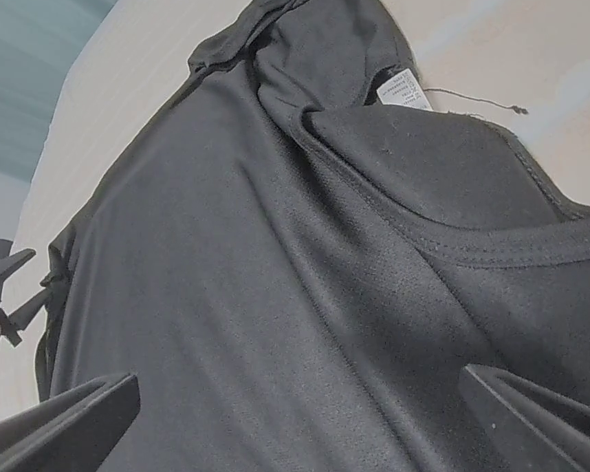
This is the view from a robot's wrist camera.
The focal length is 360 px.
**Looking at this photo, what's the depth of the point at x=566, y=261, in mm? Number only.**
107

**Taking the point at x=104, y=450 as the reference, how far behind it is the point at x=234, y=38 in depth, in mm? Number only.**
198

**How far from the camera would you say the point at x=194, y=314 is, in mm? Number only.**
237

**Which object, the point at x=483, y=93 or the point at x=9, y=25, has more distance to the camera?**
point at x=9, y=25

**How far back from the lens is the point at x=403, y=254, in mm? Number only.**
155

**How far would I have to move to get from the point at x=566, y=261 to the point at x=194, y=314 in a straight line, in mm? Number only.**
212

